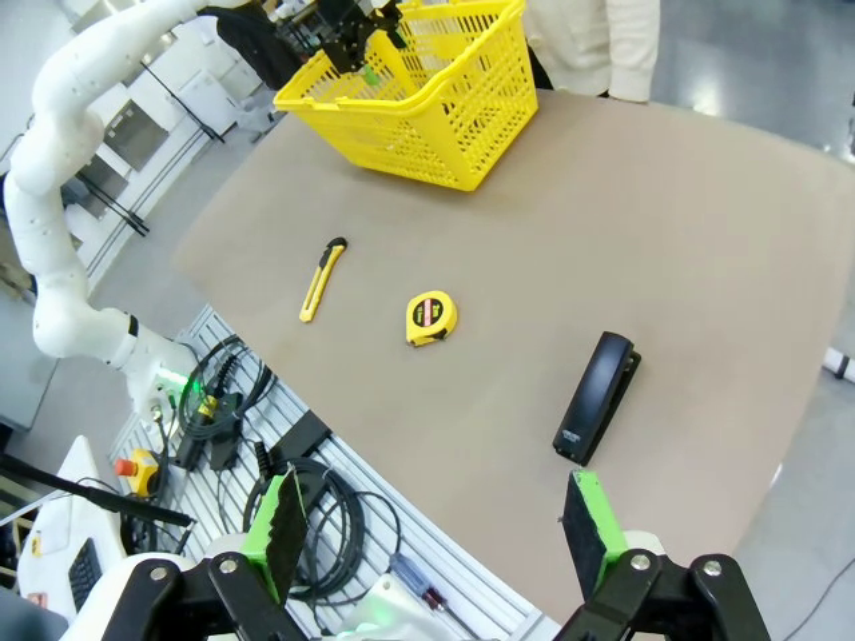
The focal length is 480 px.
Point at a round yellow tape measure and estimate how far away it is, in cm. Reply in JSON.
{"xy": [432, 313], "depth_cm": 54.9}
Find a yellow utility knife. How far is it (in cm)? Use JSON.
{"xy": [337, 246], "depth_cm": 70.8}
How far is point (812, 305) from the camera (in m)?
0.363
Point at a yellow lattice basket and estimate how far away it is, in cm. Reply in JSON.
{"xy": [452, 99], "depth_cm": 51.4}
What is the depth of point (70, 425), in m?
2.910
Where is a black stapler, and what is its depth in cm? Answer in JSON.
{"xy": [607, 377], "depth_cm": 39.0}
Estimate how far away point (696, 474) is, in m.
0.358
